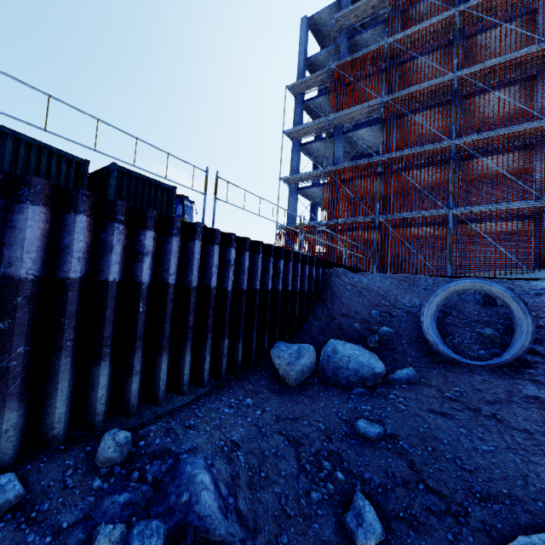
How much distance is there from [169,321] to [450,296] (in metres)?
9.99

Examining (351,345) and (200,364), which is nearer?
(200,364)

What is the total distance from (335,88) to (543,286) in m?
18.2

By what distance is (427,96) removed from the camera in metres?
16.5

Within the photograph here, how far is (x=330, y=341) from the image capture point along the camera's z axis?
7.00 metres

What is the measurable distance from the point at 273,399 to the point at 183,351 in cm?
209

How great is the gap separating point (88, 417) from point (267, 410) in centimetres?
295

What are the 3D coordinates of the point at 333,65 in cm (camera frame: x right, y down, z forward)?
(458, -1560, 2050)

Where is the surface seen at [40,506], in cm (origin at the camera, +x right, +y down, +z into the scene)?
(-254, 256, 298)

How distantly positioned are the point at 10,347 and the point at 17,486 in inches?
59.8

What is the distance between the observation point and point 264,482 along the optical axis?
154 inches

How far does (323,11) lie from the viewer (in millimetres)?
24203

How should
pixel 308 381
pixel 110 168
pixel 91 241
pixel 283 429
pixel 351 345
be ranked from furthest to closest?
pixel 110 168 > pixel 351 345 > pixel 308 381 > pixel 283 429 > pixel 91 241

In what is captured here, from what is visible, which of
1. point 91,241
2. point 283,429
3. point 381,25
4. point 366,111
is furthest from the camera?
point 381,25

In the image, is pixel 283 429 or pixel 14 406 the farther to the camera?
pixel 283 429

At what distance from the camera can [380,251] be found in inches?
685

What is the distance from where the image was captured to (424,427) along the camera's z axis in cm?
482

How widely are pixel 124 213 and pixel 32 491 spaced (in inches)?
143

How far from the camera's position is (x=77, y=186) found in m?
8.84

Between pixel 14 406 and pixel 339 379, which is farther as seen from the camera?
pixel 339 379

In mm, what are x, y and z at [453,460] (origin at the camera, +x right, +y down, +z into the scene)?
(2804, 2910, 4223)

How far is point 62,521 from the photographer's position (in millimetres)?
2910

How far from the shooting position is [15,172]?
7477 millimetres
